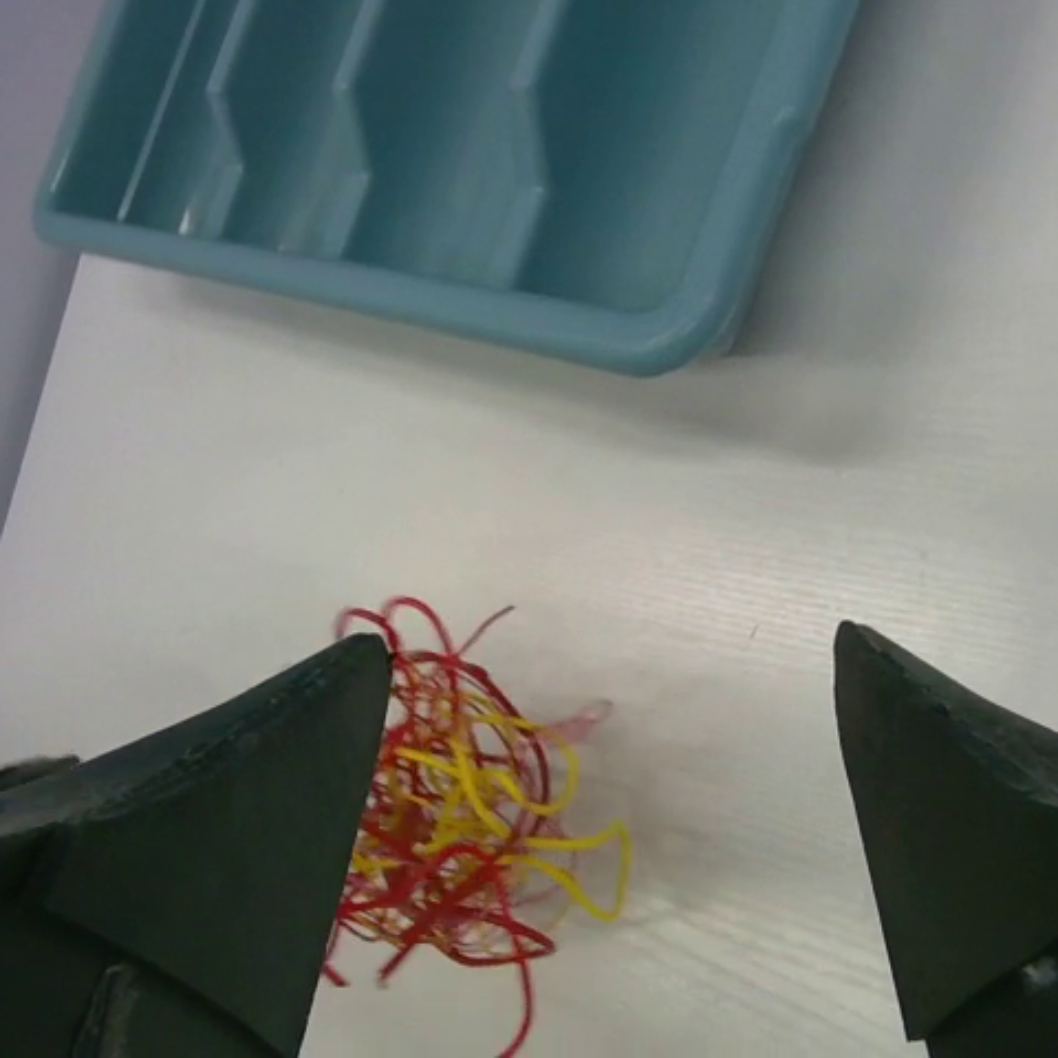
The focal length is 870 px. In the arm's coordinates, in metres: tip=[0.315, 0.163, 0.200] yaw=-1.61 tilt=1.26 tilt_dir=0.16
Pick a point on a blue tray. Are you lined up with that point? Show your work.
Blue tray: at (554, 177)
Going straight down, the gripper lands at: (907, 730)
Offset right in the image ≈ -0.103 m
Offset up in the image ≈ 0.229 m
Image right, in the arm's axes = (cos(yaw), sin(yaw)) = (cos(-1.61), sin(-1.61)) = (-0.039, -0.999)
Image up, in the arm's axes = (-sin(yaw), cos(yaw)) = (0.999, -0.039)
Move = offset right × image right + offset up × image up = -0.103 × (-0.039, -0.999) + 0.229 × (0.999, -0.039) = (0.233, 0.094) m
New position = tip + move = (0.315, 0.163) + (0.233, 0.094) = (0.548, 0.257) m
Distance to move = √(0.233² + 0.094²) = 0.251 m
Lined up (within 0.02 m)? 0.251 ≥ 0.02, so no
